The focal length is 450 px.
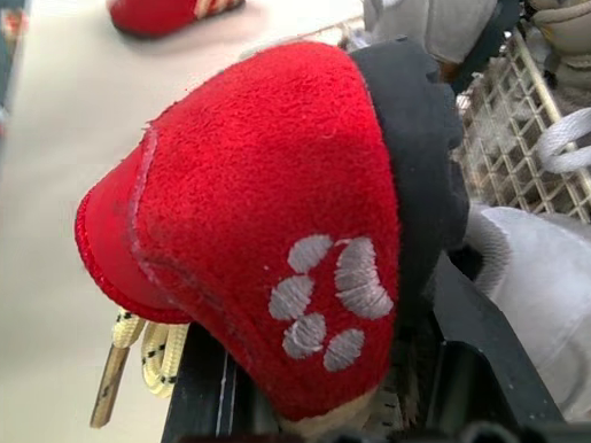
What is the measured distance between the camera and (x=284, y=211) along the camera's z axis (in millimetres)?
55

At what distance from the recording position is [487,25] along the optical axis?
0.598 ft

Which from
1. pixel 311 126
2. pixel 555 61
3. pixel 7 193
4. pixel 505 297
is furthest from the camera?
pixel 7 193

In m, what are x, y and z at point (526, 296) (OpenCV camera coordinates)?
(0.045, 0.015, 0.087)

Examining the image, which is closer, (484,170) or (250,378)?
(250,378)

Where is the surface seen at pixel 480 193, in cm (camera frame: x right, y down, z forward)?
(10.3, -1.6, 24.9)

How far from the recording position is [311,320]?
0.184 feet

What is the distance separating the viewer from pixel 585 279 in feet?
0.304

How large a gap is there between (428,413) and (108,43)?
0.488 metres

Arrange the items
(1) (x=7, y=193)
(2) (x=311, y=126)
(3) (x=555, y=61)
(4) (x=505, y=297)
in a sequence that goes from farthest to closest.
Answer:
(1) (x=7, y=193) > (3) (x=555, y=61) > (4) (x=505, y=297) > (2) (x=311, y=126)

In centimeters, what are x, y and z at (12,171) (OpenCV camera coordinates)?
(-22.4, -4.0, 35.3)

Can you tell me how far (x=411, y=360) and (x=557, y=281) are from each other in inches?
1.74

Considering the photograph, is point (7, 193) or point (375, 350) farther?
point (7, 193)

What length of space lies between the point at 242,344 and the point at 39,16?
0.537 metres

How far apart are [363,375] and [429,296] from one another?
15mm

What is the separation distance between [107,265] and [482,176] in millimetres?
223

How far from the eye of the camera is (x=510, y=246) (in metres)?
0.090

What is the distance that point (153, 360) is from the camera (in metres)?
0.097

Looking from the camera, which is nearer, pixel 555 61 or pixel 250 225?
pixel 250 225

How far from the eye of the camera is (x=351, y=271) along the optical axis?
2.13 inches

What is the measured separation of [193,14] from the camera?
1.518 ft

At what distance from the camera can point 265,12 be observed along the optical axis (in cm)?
50.8

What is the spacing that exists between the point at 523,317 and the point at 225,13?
1.634 ft
